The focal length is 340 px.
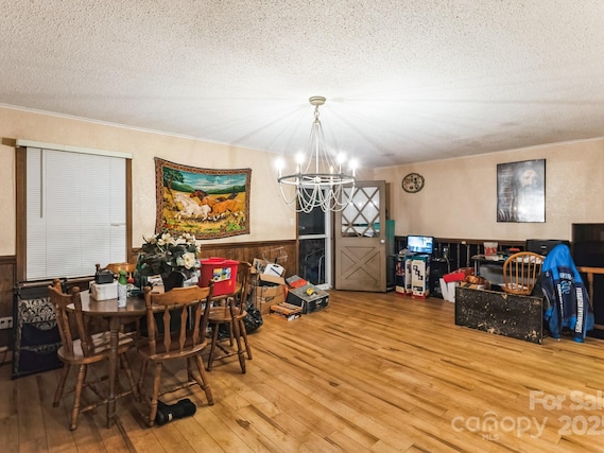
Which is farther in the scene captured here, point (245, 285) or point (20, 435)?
point (245, 285)

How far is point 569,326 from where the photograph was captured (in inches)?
148

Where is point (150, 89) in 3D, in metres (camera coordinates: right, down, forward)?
(-1.29, -1.16, 2.86)

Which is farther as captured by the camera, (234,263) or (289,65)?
(234,263)

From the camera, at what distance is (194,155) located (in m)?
4.55

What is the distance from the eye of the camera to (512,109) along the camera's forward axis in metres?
3.40

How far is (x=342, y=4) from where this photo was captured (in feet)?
5.76

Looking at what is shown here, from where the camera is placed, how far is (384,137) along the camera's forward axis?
4485 mm

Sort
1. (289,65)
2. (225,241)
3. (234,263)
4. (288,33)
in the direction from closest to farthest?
1. (288,33)
2. (289,65)
3. (234,263)
4. (225,241)

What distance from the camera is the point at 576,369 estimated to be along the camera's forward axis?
121 inches

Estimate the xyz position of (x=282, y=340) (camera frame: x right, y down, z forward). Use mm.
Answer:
(-215, 1276, 3784)

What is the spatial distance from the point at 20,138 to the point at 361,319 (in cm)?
433

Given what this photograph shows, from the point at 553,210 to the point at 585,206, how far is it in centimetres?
36

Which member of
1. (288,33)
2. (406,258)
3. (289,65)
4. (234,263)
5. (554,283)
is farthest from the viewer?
(406,258)

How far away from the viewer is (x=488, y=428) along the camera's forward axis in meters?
2.22

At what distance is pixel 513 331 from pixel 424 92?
9.35ft

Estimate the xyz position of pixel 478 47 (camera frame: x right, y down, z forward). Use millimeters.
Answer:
(1134, -1154, 2177)

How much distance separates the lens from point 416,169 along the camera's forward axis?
21.4 ft

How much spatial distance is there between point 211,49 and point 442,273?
17.4 feet

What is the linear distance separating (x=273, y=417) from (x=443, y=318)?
311cm

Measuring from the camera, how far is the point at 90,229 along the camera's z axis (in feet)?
12.1

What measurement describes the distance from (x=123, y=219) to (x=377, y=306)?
3.75 m

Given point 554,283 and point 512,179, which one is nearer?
point 554,283
